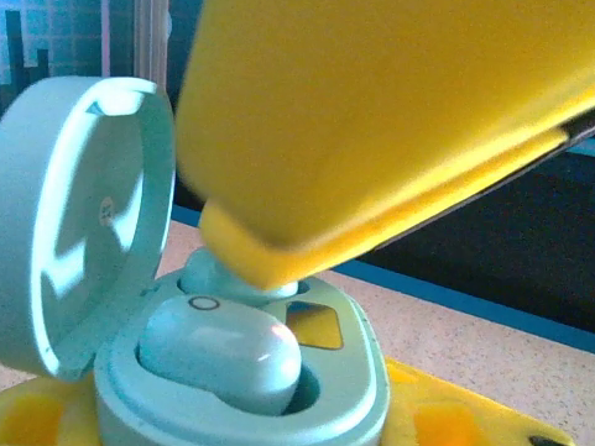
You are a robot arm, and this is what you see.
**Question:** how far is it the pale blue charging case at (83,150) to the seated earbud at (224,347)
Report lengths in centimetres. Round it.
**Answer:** I get 3 cm.

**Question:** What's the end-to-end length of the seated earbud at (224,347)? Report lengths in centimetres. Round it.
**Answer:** My estimate is 2 cm.

